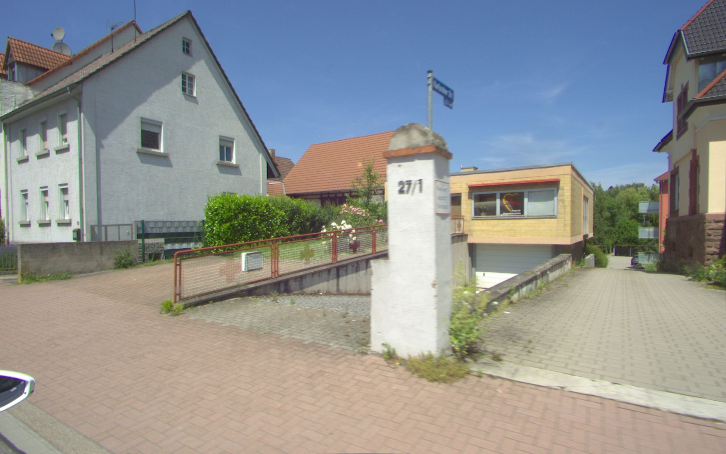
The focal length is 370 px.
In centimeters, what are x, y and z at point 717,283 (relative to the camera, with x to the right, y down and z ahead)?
(1119, 152, 1175)

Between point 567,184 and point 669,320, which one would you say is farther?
point 567,184

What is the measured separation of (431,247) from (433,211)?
0.36 m

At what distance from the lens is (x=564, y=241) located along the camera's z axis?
52.2 feet

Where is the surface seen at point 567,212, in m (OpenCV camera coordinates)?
(8.68, -0.90, 15.81)

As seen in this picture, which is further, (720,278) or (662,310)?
(720,278)

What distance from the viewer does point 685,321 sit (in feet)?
20.4

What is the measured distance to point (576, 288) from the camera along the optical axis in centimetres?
1032

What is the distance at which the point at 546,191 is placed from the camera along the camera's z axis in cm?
1628

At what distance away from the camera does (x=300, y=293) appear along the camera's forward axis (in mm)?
8835

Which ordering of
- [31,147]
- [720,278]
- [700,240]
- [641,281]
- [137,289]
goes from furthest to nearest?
[31,147], [700,240], [641,281], [720,278], [137,289]

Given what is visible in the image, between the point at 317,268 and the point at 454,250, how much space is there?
584 centimetres

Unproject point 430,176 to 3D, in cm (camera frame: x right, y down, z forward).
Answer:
(68, -56, 378)

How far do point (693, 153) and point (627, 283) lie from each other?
809cm

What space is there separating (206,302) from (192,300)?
11.0 inches

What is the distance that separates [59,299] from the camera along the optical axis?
25.2 ft

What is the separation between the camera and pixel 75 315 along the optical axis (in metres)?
6.34

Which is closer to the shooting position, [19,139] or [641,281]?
[641,281]

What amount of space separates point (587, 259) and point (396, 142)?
24000 mm

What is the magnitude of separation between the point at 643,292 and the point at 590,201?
16.7 m

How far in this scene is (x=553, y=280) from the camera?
11.3 metres

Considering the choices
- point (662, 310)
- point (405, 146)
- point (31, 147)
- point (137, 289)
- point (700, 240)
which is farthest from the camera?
point (31, 147)

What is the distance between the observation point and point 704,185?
13.9 meters
